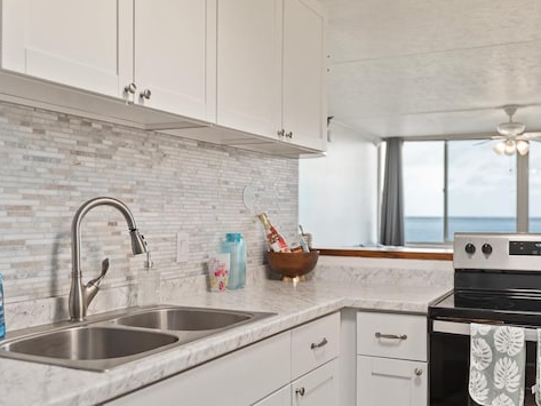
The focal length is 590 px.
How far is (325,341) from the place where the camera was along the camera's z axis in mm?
2131

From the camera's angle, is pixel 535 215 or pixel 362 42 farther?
pixel 535 215

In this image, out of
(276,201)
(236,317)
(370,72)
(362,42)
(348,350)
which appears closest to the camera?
(236,317)

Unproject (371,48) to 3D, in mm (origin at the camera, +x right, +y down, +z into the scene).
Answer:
(680, -1042, 3949)

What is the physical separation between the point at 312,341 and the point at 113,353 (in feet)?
2.28

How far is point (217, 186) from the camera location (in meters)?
2.56

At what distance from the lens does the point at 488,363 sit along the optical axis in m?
2.00

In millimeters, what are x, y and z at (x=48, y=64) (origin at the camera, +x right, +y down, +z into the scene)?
(-514, -321, 1395)

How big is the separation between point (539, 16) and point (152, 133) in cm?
229

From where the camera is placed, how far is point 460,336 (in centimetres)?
207

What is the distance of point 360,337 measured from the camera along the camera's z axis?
7.46ft

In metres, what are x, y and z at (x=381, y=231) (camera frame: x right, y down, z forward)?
(1.71, 0.44, 8.95)

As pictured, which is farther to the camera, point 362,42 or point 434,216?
point 434,216

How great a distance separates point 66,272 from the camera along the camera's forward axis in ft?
5.89

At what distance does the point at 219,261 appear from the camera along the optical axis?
7.89ft

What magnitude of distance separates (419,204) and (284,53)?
706 cm

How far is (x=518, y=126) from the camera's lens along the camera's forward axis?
5.84 m

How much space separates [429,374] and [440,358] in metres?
0.08

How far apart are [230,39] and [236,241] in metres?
0.85

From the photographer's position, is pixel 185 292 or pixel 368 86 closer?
pixel 185 292

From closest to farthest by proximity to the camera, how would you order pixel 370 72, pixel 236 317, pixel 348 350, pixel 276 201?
pixel 236 317, pixel 348 350, pixel 276 201, pixel 370 72

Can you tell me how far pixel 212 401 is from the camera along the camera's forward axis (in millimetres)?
1474

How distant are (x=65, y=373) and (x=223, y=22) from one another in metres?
1.33
